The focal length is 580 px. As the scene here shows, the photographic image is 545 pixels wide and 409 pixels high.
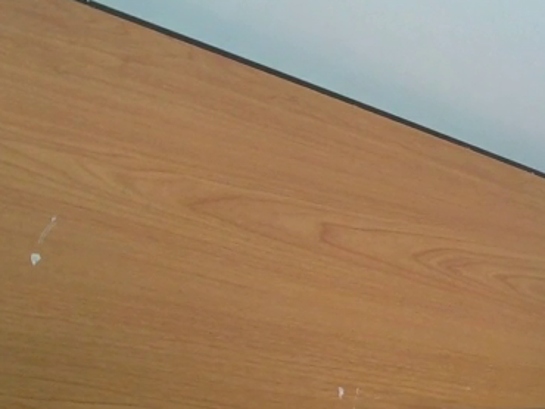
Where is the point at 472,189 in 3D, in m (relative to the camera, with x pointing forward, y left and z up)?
(0.600, -0.212, 0.017)

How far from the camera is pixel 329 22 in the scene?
0.59m

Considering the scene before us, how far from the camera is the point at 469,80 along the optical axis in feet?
2.10

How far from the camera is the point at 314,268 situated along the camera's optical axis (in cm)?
43.4

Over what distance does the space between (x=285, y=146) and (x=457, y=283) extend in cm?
19.4

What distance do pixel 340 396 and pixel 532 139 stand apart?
0.48 meters

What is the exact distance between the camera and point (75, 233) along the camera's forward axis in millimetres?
375

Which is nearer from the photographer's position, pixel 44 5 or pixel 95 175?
pixel 95 175

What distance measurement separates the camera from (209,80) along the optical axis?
54.2cm

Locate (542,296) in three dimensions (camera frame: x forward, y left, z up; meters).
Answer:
(0.526, -0.260, -0.088)

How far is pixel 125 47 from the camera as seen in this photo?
1.718ft

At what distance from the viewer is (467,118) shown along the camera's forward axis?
678 millimetres

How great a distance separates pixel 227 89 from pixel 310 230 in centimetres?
16.6

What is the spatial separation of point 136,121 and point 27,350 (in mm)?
211

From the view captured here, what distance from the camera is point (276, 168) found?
494 mm

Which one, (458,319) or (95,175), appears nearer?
(95,175)

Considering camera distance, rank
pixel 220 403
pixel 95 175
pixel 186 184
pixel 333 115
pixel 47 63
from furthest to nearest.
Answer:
pixel 333 115, pixel 47 63, pixel 186 184, pixel 95 175, pixel 220 403

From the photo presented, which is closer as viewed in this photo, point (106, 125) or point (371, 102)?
point (106, 125)

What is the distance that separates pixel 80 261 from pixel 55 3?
0.893 ft

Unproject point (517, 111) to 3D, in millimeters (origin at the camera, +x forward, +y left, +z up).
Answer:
(670, -291, 111)

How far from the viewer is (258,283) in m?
0.40

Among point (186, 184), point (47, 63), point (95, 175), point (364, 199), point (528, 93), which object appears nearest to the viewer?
point (95, 175)

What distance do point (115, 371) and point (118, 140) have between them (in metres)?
0.19
